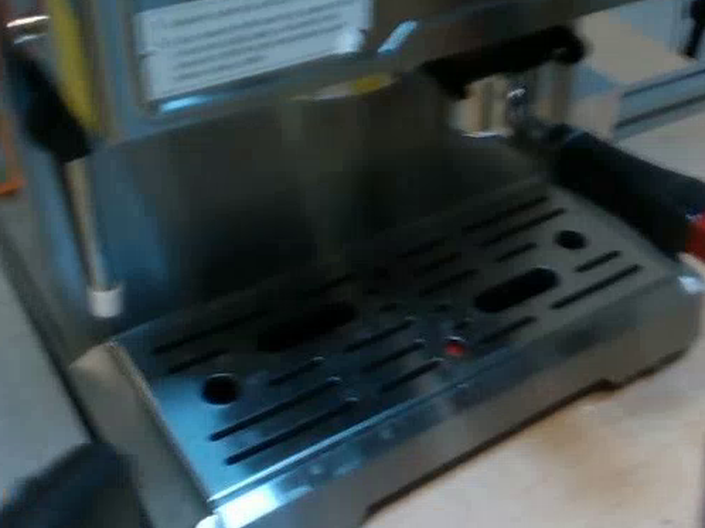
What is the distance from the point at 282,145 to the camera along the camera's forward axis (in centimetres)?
41.7

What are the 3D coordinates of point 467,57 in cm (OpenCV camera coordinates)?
(5.0, -8.9, 37.3)

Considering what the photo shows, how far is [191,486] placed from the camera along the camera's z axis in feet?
1.165

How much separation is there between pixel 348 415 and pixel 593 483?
5.41 inches

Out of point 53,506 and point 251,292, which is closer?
point 53,506

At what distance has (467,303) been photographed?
0.446 meters

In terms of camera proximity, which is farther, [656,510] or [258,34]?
[656,510]

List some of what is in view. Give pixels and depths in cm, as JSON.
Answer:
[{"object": "machine", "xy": [288, 159], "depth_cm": 42.3}, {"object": "holder", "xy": [629, 191], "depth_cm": 34.2}]

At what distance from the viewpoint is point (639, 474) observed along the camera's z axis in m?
0.430

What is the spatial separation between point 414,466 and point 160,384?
4.80 inches

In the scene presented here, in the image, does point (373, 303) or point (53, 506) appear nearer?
point (53, 506)

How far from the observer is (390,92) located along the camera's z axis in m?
0.436

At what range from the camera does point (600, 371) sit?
1.475ft

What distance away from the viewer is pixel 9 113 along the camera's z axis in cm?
36.3

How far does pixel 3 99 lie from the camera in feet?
1.208

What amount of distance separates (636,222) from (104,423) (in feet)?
0.800

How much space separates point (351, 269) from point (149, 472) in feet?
0.515

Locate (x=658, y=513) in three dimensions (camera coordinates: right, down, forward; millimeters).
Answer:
(151, 123, 412)
